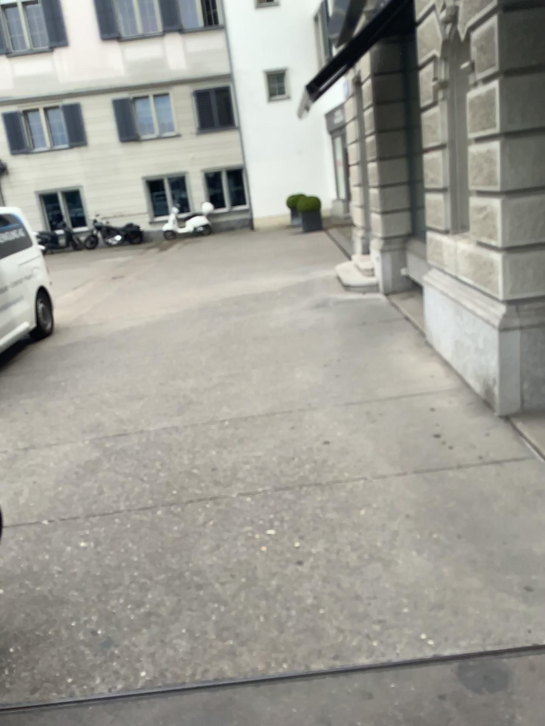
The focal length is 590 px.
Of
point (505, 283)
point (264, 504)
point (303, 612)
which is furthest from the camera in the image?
point (505, 283)

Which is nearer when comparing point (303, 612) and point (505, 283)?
point (303, 612)

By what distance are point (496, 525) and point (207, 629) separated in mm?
1382

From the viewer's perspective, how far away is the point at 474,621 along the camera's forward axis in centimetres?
219

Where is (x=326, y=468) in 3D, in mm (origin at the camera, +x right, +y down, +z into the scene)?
(328, 671, 3523)

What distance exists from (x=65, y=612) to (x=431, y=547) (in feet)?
5.37

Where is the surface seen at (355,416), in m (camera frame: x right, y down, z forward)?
(0.59, 0.44, 4.21)

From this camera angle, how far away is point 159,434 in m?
4.42

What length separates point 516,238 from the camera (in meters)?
3.43

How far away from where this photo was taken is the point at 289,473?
3521 mm

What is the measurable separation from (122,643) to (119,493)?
1.31m

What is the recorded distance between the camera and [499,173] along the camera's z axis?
11.1 feet

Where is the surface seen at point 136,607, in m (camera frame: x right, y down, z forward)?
(-0.58, 1.09, 2.56)

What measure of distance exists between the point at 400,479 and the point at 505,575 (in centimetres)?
93

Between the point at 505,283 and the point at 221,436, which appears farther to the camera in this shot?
the point at 221,436

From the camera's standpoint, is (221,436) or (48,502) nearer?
(48,502)

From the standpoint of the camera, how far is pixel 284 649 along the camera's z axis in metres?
2.20

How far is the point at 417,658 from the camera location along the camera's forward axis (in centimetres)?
206

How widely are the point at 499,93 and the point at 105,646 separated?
11.1ft

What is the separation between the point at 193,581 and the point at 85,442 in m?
2.12

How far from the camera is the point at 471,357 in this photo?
13.9ft

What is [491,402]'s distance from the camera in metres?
3.88

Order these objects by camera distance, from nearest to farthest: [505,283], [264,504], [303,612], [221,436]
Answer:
[303,612]
[264,504]
[505,283]
[221,436]
